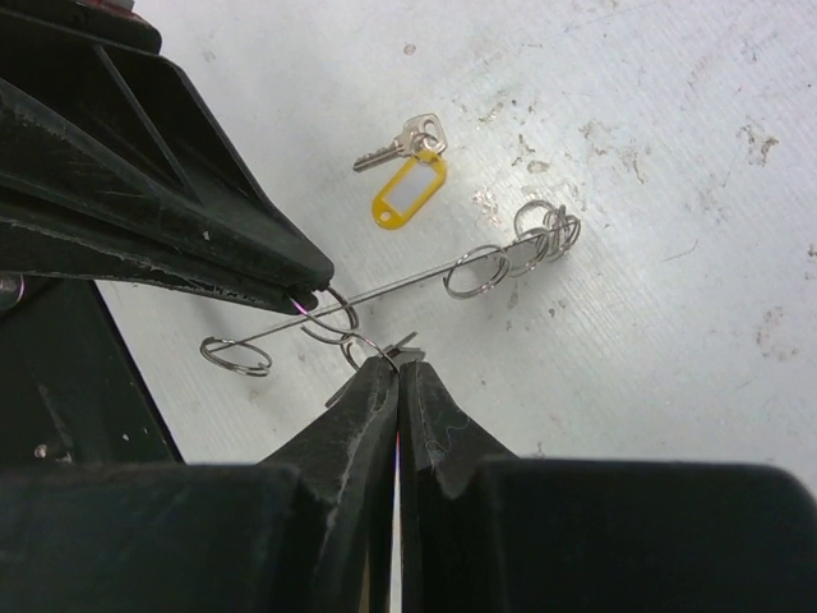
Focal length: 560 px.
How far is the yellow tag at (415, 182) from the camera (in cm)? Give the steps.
Real size ≈ 4.9 cm
Endpoints: (376, 222), (439, 159)
Size in the image = √((439 - 376)² + (222 - 159)²) = 89 px
Distance from the camera = focal length · real size / size in the image = 560 · 4.9 / 89 = 30.8 cm
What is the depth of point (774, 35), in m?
0.269
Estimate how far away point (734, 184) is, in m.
0.268
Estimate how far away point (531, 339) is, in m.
0.284
